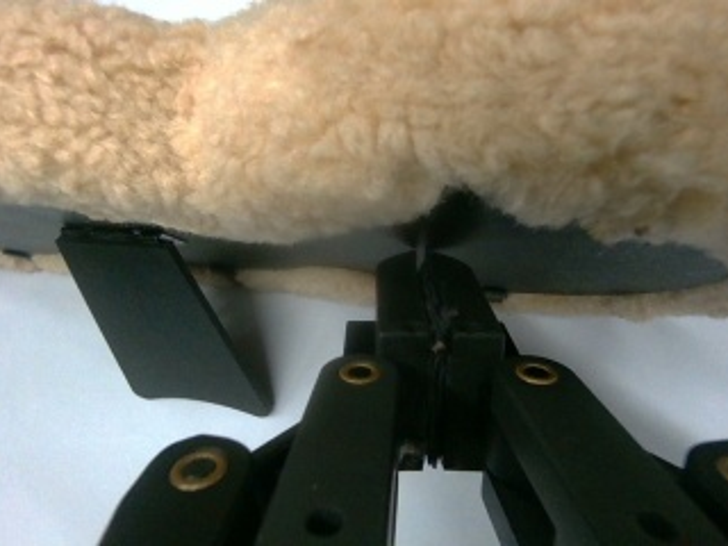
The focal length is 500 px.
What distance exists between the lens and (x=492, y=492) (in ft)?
0.242

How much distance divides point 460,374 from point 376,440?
23 millimetres

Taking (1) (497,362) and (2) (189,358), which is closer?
(1) (497,362)

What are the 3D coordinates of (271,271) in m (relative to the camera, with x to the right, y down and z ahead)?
(-0.032, 0.000, 0.176)

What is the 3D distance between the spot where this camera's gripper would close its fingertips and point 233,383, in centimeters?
7.3

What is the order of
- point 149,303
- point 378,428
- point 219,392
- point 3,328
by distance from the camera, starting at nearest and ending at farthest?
point 378,428
point 149,303
point 219,392
point 3,328

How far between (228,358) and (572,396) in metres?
0.103

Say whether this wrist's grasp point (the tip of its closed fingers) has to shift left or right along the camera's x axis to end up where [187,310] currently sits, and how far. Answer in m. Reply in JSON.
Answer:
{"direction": "left", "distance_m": 0.057}

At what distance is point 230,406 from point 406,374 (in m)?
0.102

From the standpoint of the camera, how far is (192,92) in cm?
7.4

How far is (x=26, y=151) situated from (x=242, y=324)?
11.3 centimetres

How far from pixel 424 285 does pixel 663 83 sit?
4.9 centimetres

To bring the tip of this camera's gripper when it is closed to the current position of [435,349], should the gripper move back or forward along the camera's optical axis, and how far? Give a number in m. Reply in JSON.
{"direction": "back", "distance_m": 0.033}

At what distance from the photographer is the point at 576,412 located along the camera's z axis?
0.064m

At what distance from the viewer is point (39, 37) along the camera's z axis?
2.83 inches

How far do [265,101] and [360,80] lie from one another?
0.014 meters

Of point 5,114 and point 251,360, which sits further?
point 251,360

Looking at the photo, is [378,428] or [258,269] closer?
[378,428]

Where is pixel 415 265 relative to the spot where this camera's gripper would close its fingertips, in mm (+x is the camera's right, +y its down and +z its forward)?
(0, -8, -12)

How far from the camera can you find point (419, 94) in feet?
0.206

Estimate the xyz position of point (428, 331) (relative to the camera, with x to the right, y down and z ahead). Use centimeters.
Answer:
(1.0, 0.9, 8.0)

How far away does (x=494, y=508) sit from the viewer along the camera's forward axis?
0.074 m

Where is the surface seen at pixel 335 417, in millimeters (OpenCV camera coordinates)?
(-4, 19, 64)

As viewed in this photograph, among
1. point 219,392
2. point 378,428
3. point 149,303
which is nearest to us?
point 378,428

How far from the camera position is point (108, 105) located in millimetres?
74

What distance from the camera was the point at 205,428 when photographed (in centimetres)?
16.5

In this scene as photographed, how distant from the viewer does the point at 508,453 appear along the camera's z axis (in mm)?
71
